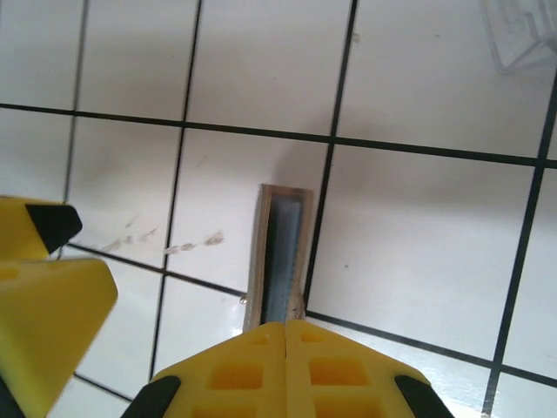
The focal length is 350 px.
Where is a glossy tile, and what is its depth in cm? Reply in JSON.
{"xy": [420, 230], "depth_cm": 17.7}
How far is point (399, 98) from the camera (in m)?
0.18
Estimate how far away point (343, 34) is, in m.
0.19
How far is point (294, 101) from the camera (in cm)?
19.8
